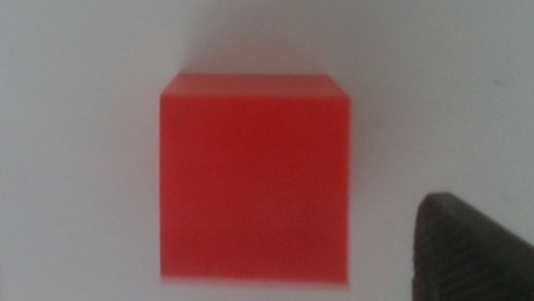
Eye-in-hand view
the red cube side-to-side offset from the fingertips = right 0.5 inches
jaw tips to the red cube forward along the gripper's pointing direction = 2.0 inches
